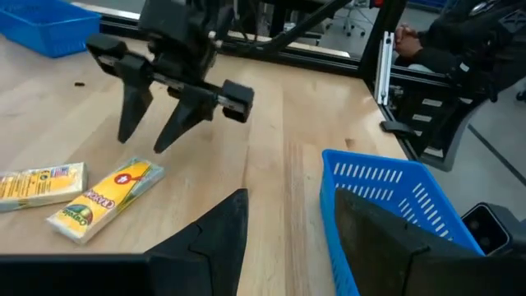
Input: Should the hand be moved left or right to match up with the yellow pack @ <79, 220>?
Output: Left, no doubt.
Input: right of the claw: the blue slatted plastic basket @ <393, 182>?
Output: yes
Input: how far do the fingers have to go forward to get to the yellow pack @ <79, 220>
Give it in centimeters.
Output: Approx. 8.0 centimeters.
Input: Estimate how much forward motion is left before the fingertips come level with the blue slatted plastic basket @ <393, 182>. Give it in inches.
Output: Approx. 6.2 inches.
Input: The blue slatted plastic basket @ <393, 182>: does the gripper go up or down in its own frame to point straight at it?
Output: Go down.
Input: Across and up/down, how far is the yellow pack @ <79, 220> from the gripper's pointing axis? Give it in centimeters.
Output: Move the gripper 15.8 centimeters to the left and 6.8 centimeters down.
